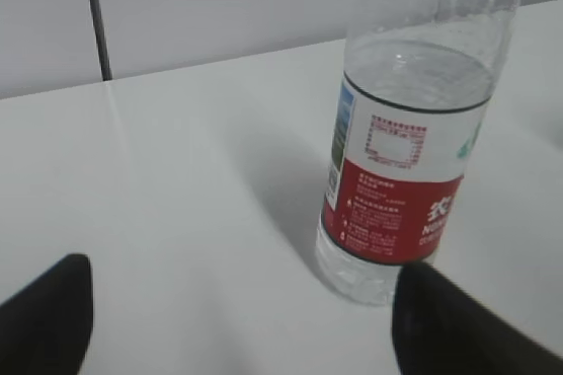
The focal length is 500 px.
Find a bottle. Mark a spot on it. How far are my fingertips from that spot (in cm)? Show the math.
Where the fingertips would meet: pixel (250, 295), depth: about 12.0 cm
Bottle: pixel (428, 32), depth: about 18.8 cm
Ahead = object depth - fingertip depth = 18.8 - 12.0 = 6.8 cm
Right of the fingertips: about 6.8 cm
Down from the fingertips: about -7.9 cm
Straight-line distance = sqrt(ahead^2 + right^2 + down^2) = sqrt(6.8^2 + 6.8^2 + (-7.9)^2) = 12.4 cm
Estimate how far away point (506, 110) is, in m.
0.43
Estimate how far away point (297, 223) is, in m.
0.31
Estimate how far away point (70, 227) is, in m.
0.31
